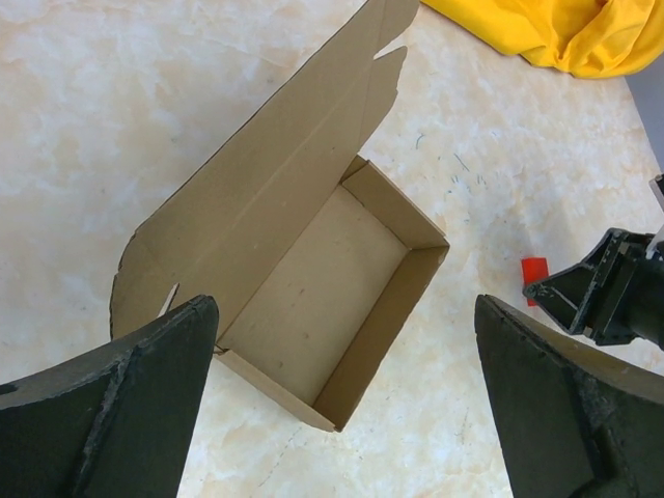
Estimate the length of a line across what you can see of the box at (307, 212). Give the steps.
True span ~ 23.7 cm
Edges: (221, 360), (405, 48)
Apparent span = sqrt((405 - 221)**2 + (360 - 48)**2) = 362 px
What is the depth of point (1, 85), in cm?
29.1
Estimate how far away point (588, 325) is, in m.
0.39
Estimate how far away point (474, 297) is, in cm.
43.8
